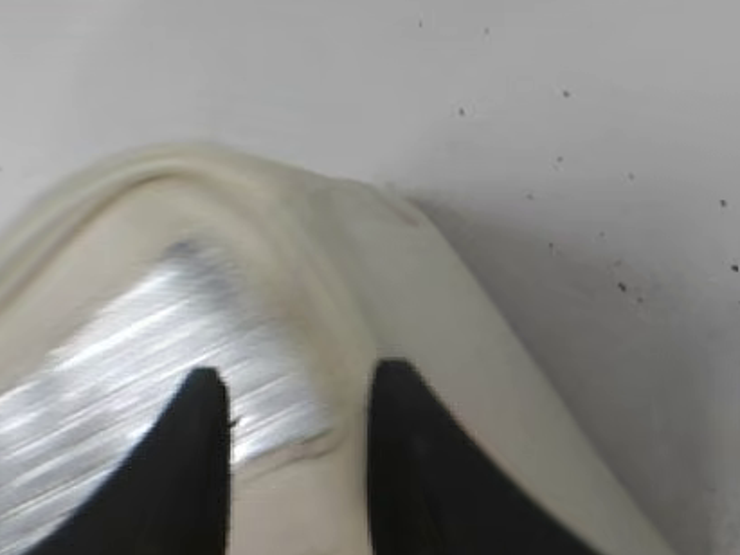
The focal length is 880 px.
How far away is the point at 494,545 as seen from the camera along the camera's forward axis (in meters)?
0.08

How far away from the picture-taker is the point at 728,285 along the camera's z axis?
0.844ft

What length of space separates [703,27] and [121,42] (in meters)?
0.18

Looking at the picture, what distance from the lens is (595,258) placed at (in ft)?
0.87

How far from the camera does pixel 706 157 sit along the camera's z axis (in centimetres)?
25.7

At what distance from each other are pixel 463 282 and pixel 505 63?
0.07 m

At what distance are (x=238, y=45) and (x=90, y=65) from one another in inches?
2.20

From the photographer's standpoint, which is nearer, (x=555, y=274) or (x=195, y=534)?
(x=195, y=534)

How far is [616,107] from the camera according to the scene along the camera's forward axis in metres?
0.26

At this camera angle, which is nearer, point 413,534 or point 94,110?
point 413,534

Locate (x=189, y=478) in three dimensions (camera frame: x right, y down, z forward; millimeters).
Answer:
(-18, 20, 89)

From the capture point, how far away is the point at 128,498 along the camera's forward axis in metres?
0.08

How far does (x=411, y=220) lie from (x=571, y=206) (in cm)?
4.7

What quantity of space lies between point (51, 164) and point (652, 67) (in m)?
0.20

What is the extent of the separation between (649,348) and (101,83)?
7.81 inches

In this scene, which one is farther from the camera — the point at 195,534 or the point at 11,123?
the point at 11,123

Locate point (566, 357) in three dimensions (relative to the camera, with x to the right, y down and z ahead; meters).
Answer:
(0.058, 0.024, 0.269)

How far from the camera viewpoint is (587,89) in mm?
263

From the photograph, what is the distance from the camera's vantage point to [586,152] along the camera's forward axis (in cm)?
26.4

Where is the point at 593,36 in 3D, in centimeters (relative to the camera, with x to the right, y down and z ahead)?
(6.5, -7.0, 26.2)

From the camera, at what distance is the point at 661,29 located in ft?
0.84
